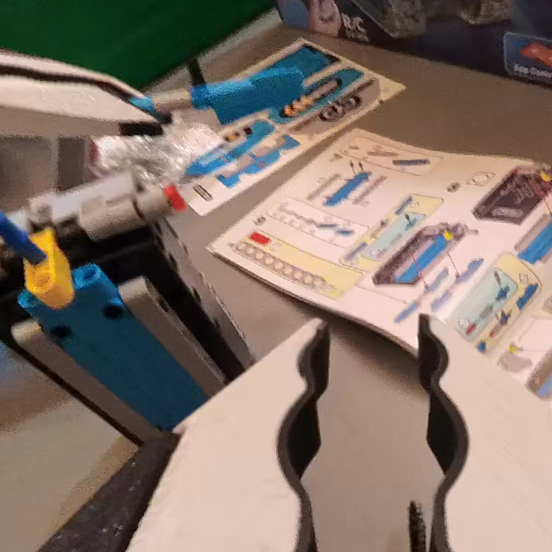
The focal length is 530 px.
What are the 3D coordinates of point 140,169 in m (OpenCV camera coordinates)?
(-0.074, -0.059, 0.357)

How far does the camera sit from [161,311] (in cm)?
17.1

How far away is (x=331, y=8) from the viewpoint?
0.445m

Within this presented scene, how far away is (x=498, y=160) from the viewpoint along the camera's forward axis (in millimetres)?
278

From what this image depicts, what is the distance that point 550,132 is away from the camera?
0.305 m

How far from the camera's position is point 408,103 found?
14.57 inches

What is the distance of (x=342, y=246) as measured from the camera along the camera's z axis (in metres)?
0.283

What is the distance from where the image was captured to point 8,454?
0.881 feet

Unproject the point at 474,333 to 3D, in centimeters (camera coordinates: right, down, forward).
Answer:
(8.5, 2.4, 21.1)

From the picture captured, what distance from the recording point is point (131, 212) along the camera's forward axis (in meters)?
0.162

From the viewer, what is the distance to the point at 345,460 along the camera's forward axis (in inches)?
8.08
